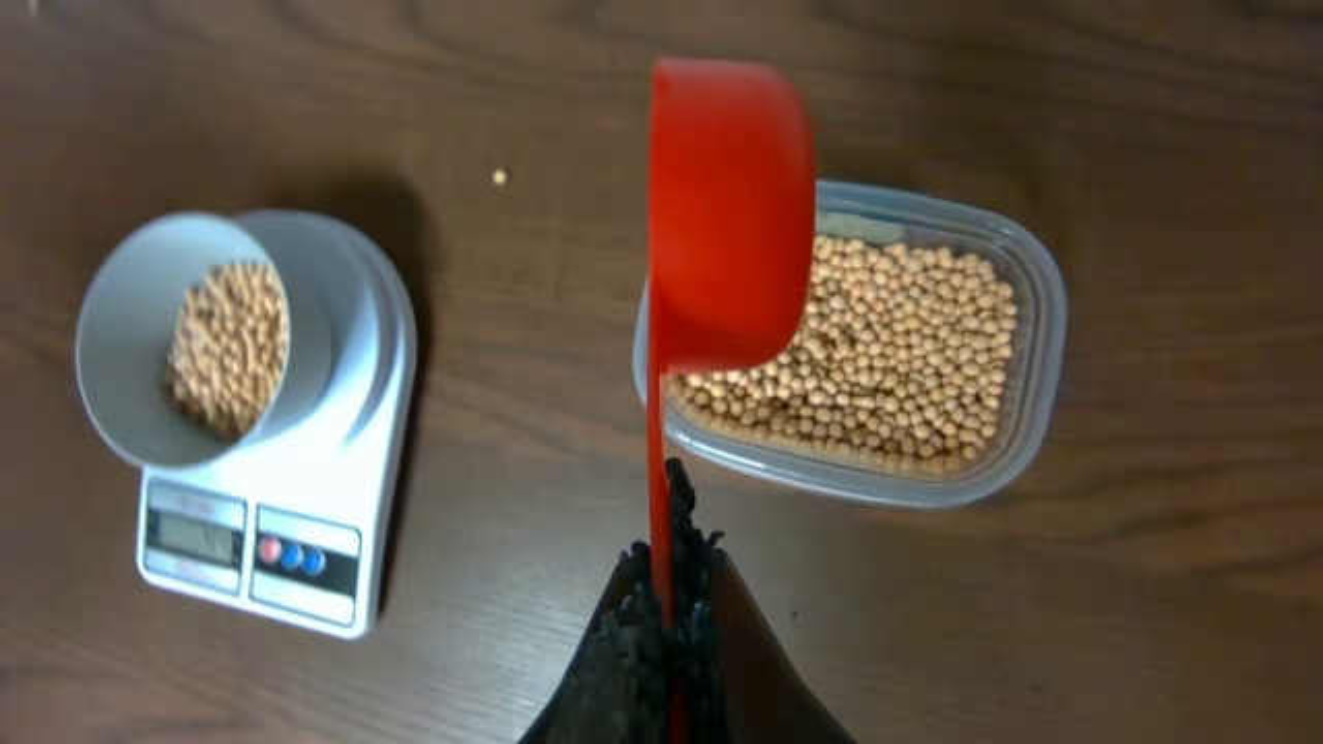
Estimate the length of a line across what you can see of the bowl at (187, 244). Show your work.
True size ~ 12.2 cm
Edges: (80, 382), (309, 289)
Size in the image = sqrt((309 - 80)**2 + (382 - 289)**2) = 247 px
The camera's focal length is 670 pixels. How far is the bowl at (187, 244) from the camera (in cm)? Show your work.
Depth = focal length * true size / size in the image = 670 * 12.2 / 247 = 33.1 cm
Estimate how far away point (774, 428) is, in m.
0.280
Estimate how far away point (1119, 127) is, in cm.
31.2
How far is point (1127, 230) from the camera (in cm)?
30.8
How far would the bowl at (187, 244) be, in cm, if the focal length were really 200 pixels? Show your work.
Depth = focal length * true size / size in the image = 200 * 12.2 / 247 = 9.9 cm
